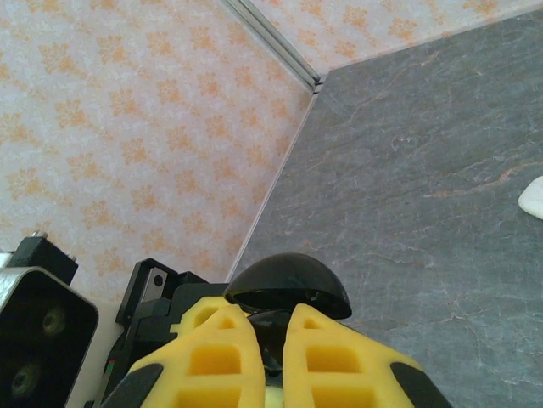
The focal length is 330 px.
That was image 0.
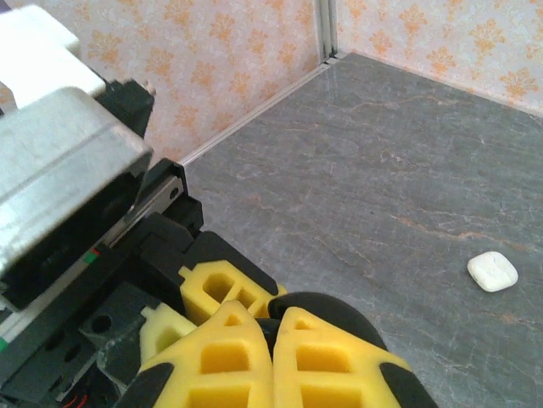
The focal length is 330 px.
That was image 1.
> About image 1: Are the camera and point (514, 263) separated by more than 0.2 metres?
Yes.
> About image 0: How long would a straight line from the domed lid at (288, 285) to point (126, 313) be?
0.102 metres.
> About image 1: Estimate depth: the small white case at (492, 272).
0.390 metres.
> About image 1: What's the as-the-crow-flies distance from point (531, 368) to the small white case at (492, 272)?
0.101 metres.
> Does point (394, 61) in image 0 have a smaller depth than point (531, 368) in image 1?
No.
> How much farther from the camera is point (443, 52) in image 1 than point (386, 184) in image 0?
0.090 metres.
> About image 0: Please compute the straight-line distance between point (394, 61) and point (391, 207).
0.332 metres.
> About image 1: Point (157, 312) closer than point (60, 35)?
No.
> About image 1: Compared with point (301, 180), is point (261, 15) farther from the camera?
Yes.
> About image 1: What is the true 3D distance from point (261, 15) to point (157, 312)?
0.713 metres.
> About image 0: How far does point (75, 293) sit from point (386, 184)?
0.485 metres.
